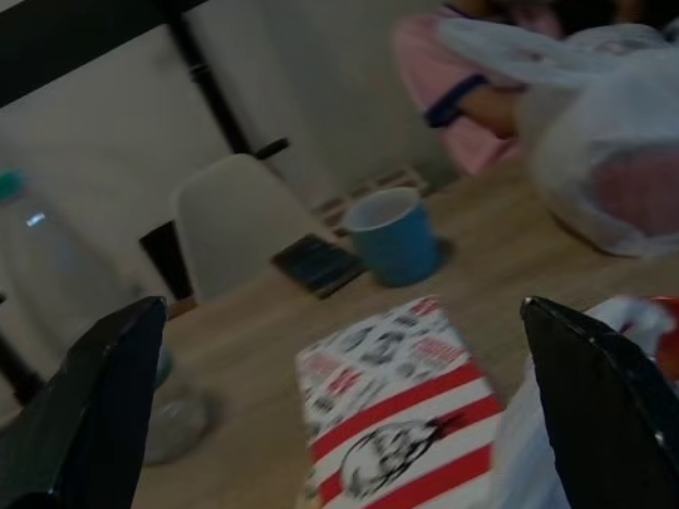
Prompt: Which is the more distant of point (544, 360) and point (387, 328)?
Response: Point (387, 328).

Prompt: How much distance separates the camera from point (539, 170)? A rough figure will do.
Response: 557 millimeters.

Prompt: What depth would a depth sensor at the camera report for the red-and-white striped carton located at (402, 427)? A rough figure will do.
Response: 373 millimeters.

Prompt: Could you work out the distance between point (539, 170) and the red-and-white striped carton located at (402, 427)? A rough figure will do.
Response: 295 millimeters.

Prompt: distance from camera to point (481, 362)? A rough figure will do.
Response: 460 millimeters.

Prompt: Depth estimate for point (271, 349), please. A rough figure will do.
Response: 609 millimeters.

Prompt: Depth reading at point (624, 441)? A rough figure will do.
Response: 79 millimeters.

